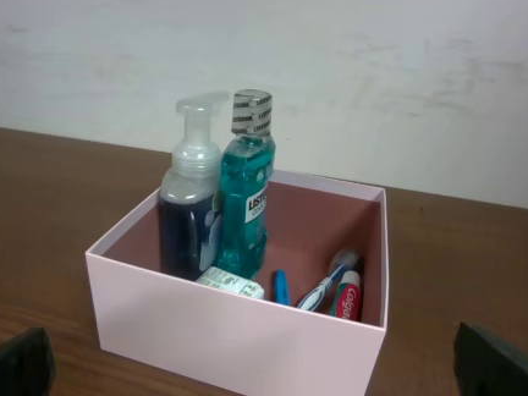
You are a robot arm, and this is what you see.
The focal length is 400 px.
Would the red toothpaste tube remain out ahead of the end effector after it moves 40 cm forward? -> nope
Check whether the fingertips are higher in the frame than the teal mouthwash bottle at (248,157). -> nope
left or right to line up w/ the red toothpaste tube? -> right
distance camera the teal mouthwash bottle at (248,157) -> 31 cm
